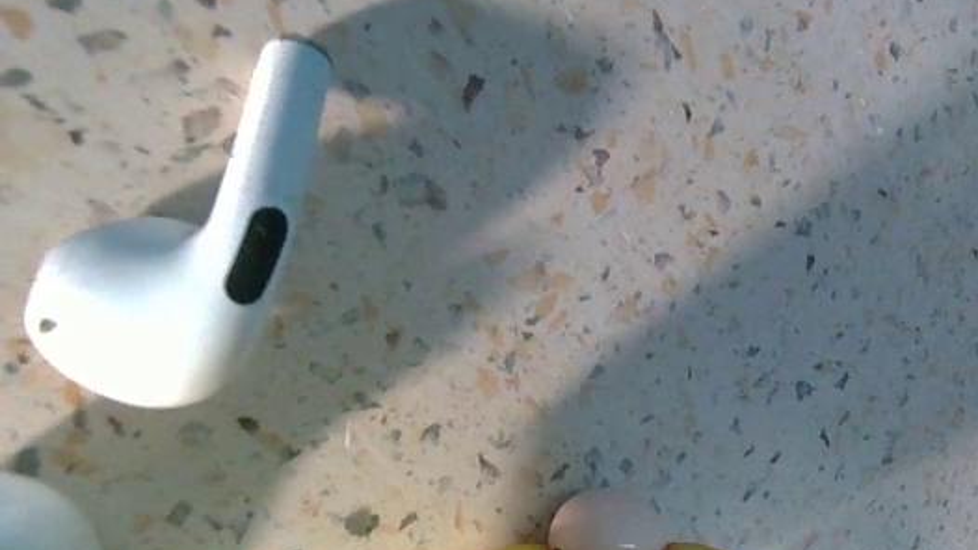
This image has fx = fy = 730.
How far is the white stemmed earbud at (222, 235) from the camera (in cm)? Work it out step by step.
Actual span ≈ 2.6 cm
Opposite edges: (73, 378), (315, 147)
Span in the image = √((315 − 73)² + (378 − 147)²) = 335 px
Distance from the camera = focal length × actual span ÷ span in the image = 730 × 2.6 ÷ 335 = 5.7 cm
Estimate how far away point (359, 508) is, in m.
0.080
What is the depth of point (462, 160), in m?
0.077
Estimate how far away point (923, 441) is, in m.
0.142
